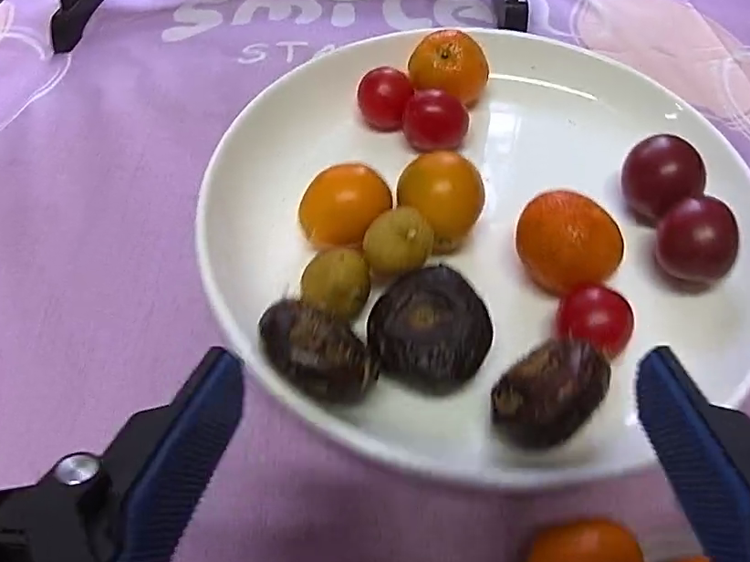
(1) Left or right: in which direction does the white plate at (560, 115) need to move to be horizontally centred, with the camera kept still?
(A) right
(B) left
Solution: B
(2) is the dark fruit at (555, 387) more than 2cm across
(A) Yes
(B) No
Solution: A
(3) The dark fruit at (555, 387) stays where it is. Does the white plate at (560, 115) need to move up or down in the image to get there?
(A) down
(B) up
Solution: A
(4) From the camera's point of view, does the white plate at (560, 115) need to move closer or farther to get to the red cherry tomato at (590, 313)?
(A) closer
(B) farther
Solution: A
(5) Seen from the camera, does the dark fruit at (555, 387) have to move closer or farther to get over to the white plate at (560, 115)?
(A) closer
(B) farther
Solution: B
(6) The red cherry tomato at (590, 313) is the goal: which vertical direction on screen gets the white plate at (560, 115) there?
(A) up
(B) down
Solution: B
